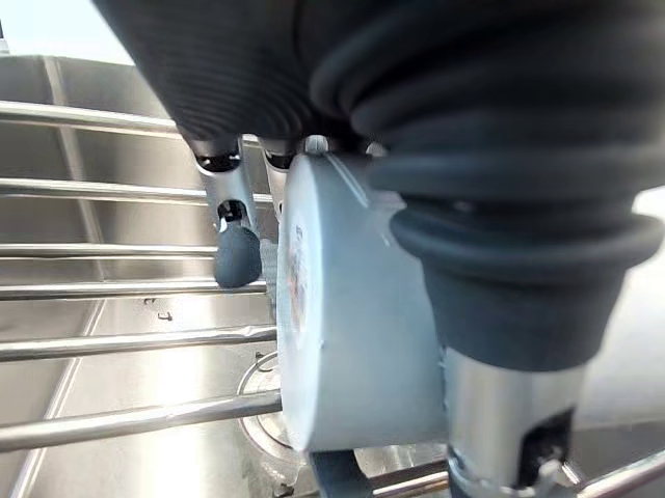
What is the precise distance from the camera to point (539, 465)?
0.216 ft

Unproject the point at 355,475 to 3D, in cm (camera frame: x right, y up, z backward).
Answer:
(0.4, -6.4, -9.1)

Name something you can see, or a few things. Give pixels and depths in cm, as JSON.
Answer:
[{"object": "cup", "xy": [353, 331], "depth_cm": 7.4}]

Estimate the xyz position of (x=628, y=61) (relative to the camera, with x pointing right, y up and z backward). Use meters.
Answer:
(0.042, 0.028, -0.046)

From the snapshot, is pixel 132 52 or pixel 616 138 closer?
pixel 616 138

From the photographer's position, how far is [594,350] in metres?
0.062

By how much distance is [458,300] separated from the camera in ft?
0.199

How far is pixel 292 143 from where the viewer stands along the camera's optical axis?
0.097 meters

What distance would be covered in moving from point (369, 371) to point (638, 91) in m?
0.071

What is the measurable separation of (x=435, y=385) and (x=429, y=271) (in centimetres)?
3.3

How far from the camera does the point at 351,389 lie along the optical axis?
7.5 centimetres

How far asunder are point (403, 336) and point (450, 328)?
13 millimetres

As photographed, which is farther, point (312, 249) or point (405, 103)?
point (312, 249)

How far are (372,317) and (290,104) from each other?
0.183 feet

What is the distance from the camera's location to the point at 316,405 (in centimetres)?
7.9

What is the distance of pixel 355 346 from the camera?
0.074 metres

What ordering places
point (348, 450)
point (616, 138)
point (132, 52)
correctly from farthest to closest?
point (348, 450) → point (132, 52) → point (616, 138)

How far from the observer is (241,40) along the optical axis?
0.062 meters
